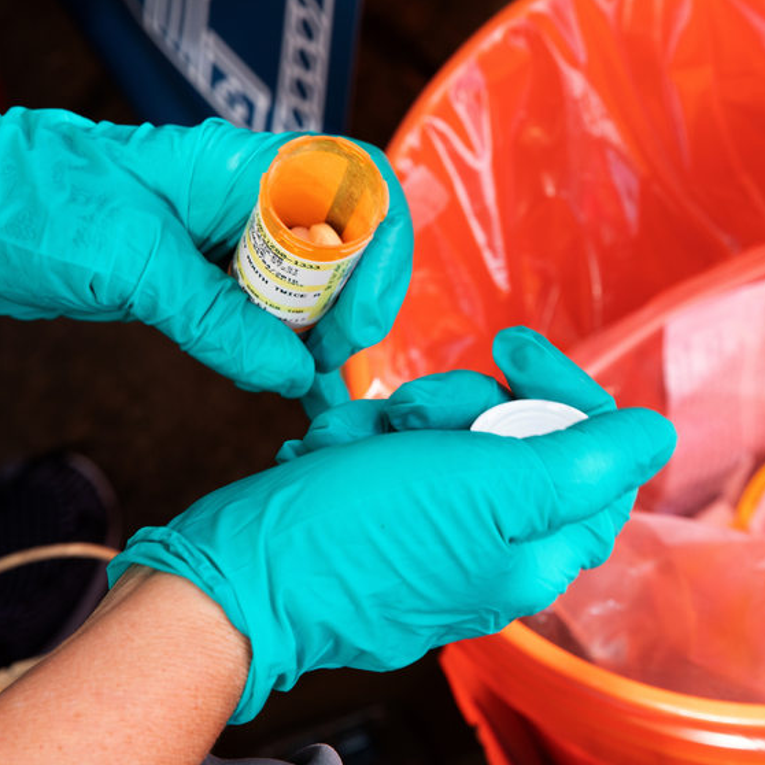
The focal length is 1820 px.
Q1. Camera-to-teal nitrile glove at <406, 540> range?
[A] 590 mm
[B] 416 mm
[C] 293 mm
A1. A

